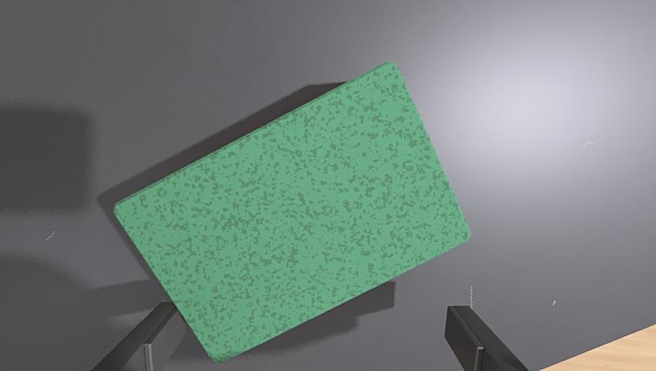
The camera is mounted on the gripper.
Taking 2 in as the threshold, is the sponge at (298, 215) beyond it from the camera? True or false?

true

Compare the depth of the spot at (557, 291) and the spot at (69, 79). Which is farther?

the spot at (557, 291)

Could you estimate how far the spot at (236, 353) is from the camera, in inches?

4.5 in

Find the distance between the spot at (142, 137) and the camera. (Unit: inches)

5.3 in

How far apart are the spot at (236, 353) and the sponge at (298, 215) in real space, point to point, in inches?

2.3 in

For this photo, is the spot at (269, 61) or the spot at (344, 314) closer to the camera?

the spot at (269, 61)

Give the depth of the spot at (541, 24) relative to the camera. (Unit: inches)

5.3 in

